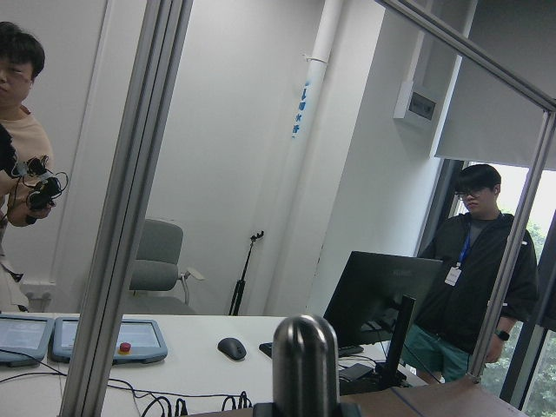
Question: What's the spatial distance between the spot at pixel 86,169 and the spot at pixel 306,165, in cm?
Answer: approx. 139 cm

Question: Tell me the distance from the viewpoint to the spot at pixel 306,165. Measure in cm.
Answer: approx. 280 cm

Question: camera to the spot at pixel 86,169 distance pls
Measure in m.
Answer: approx. 2.39 m

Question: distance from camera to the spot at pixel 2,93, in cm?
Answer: approx. 132 cm

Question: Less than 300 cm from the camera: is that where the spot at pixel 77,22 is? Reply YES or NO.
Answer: YES

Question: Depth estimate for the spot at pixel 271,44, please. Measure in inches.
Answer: approx. 111 in

